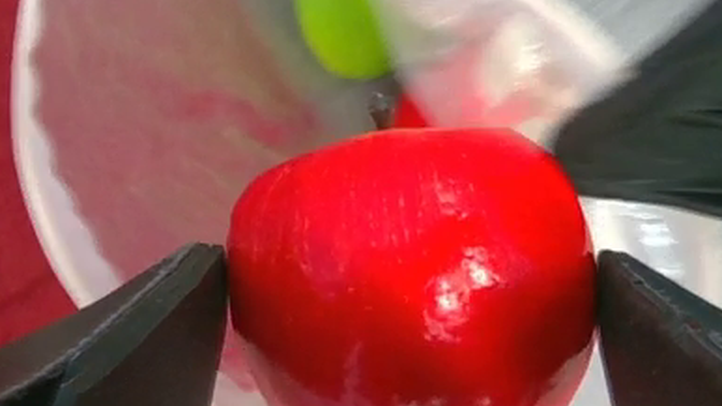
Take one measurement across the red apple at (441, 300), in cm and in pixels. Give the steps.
Physical size: about 6.9 cm
Edges: (230, 312), (594, 293)
Size in the image = sqrt((594 - 230)^2 + (312 - 293)^2) = 364 px
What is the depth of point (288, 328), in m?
0.126
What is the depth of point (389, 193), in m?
0.127
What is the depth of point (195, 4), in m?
0.328
